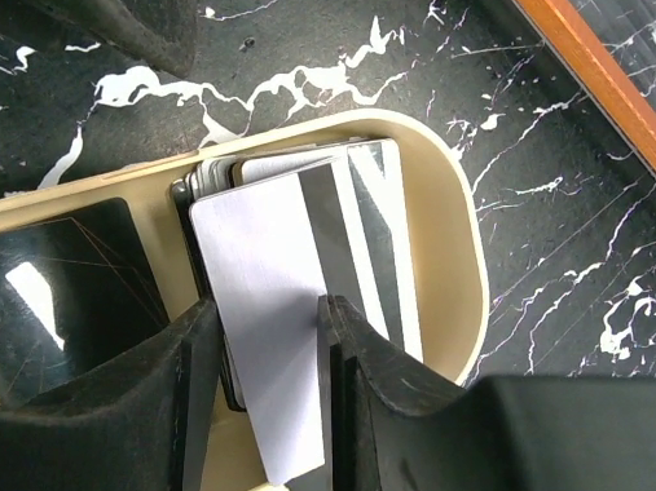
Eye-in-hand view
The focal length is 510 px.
Is the surface at column 48, row 305 less than 3.7 inches away from where the picture was taken? Write 1 for yes and 0 for no. -> 0
Quick one: depth of the surface at column 245, row 464? Tell me briefly. -> Around 6.3 inches.
For the surface at column 562, row 79 and the surface at column 453, row 288, whose distance to the camera is larger? Answer in a sentence. -> That would be the surface at column 562, row 79.
Given 10 inches, is the surface at column 232, row 261 nearer the camera than that? Write 1 for yes and 0 for no. -> 1
Range to the surface at column 467, row 122? Answer in a sentence. -> That's 8.5 inches.
